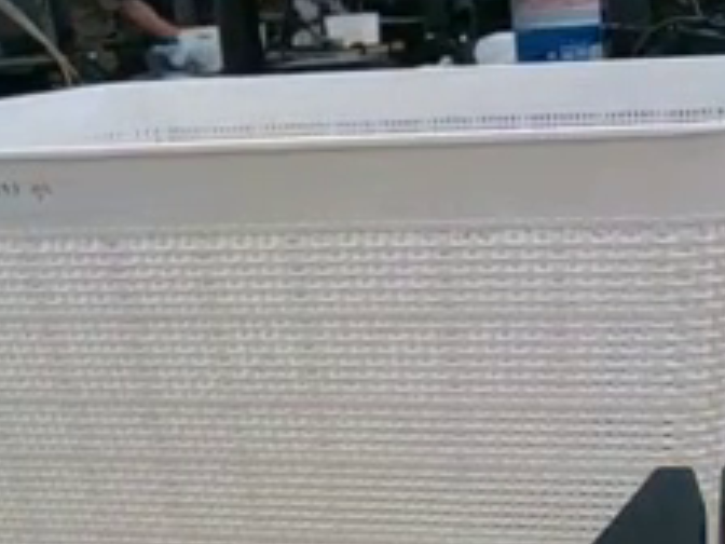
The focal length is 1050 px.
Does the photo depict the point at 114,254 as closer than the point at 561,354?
No

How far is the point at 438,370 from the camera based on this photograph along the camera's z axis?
297 millimetres

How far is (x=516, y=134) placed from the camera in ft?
0.87

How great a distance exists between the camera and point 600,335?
275 millimetres

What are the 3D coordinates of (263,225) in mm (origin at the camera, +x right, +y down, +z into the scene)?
(-25, -13, 300)

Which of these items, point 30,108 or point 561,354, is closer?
point 561,354

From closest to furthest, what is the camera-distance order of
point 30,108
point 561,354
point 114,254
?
point 561,354 → point 114,254 → point 30,108

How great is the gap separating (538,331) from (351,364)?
0.06 metres

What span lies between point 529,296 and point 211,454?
0.381 ft

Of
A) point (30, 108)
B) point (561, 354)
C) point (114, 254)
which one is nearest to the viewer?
point (561, 354)

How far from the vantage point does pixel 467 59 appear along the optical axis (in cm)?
140.7

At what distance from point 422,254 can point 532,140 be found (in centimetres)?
4.5

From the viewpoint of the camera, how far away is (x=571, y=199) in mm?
266

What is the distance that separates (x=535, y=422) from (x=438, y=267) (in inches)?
2.04

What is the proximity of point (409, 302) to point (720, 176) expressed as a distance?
9.1cm

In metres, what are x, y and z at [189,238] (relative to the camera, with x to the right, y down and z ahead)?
(-0.046, -0.009, 0.311)

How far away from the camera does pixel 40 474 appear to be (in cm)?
36.1

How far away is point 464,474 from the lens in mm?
305

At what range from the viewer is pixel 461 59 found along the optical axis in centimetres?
140.3

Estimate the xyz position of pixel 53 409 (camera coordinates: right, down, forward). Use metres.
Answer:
(-0.092, 0.043, 0.350)

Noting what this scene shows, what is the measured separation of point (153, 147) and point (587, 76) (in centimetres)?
30.3

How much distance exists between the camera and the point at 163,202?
309mm
